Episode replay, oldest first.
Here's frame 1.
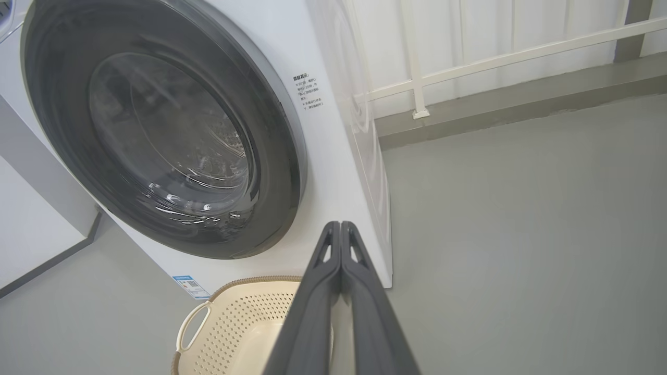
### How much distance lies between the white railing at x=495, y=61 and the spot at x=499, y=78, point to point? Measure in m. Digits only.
0.146

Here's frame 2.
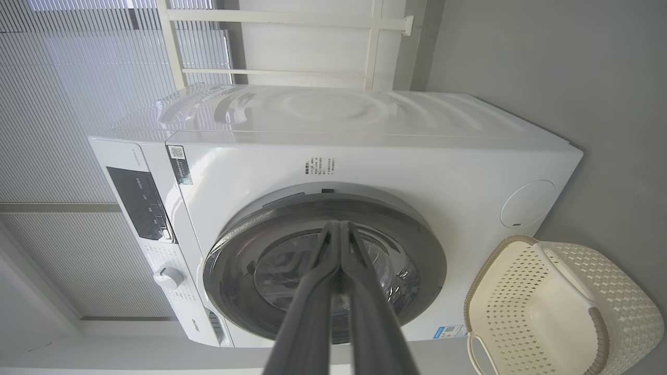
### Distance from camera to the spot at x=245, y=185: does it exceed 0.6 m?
no

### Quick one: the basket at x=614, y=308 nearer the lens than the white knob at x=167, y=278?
yes

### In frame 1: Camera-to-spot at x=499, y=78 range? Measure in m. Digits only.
1.158

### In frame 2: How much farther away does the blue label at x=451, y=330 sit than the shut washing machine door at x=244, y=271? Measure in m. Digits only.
0.202

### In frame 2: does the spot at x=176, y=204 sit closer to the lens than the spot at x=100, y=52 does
yes

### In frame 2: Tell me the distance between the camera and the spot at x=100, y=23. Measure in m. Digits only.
1.090

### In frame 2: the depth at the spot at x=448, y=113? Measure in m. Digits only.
0.610

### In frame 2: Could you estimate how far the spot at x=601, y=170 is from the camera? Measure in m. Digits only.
0.409

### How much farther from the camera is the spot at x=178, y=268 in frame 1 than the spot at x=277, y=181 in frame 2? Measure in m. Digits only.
0.256

